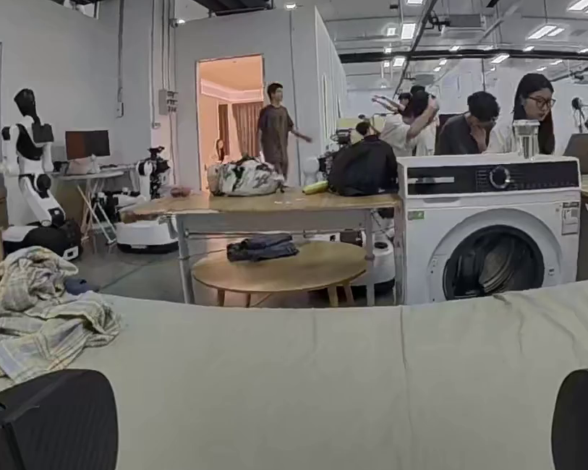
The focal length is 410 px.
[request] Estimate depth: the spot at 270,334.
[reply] Estimated at 2.5 ft.
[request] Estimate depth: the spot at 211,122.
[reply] Estimated at 21.9 ft.
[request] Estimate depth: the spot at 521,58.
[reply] Estimated at 22.8 ft.
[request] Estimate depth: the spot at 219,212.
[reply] Estimated at 4.6 ft.
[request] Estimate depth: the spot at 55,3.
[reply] Estimated at 14.4 ft.
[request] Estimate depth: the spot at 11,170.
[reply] Estimated at 9.9 ft.
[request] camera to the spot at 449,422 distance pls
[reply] It's roughly 1.5 ft from the lens.
